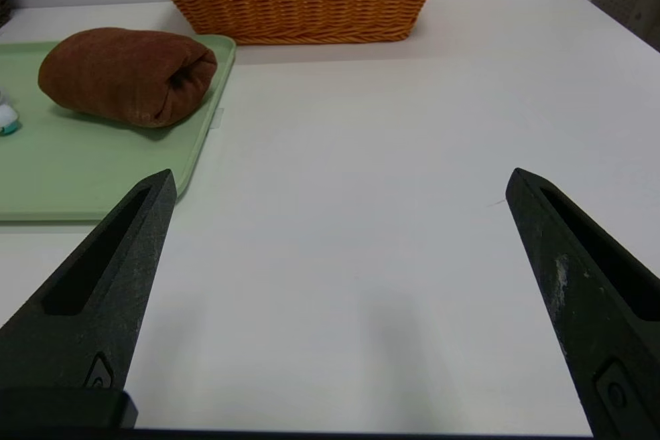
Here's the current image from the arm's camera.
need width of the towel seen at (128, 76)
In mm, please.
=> My estimate is 70 mm.
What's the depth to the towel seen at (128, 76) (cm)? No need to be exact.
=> The camera is 31 cm from the towel seen at (128, 76).
